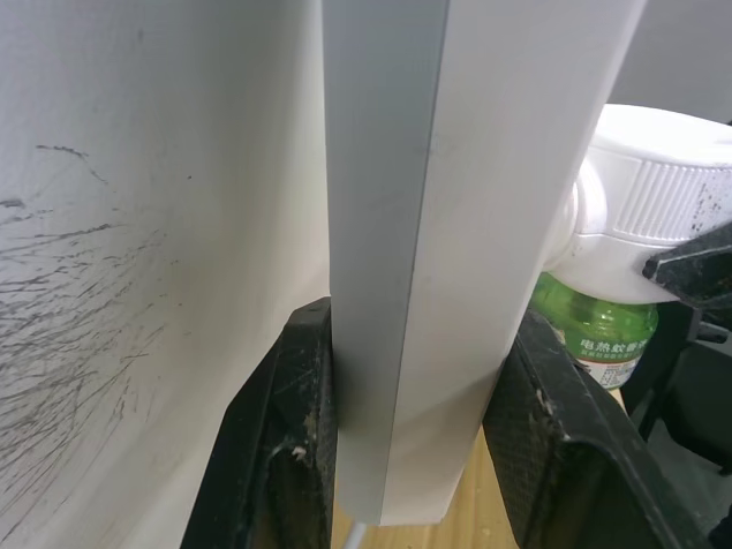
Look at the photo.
Operator: Is the surface at 293,358 less than 4cm away from where the picture was taken?
A: No
B: Yes
Robot: A
Operator: What's the as-the-crow-flies distance from the surface at 265,444 to the surface at 363,388? (Unit: cm) A rough figure will do.
Robot: 2cm
Operator: Who is nearer to the camera, the surface at 141,414 or the surface at 265,444?
A: the surface at 265,444
B: the surface at 141,414
Robot: A
Operator: depth of the surface at 271,411
A: 11cm
B: 6cm
Robot: B
